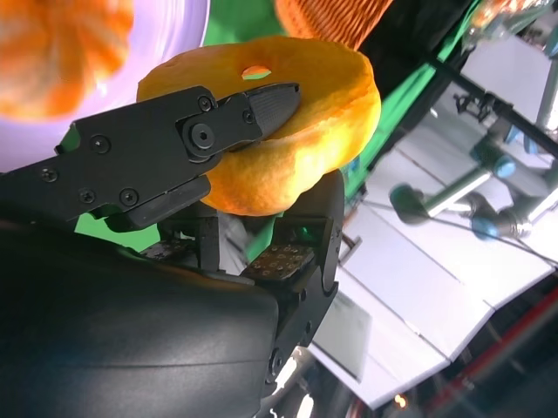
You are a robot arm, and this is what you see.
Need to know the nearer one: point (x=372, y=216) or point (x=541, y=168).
The closer one is point (x=541, y=168).
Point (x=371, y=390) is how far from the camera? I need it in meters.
2.39 m or so.
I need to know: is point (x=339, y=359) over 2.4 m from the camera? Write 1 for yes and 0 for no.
0
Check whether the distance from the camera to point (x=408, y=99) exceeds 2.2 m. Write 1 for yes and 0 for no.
0
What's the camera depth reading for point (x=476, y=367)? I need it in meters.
I'd say 3.42 m.
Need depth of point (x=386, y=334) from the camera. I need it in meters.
Point (x=386, y=334) sits about 2.22 m away.
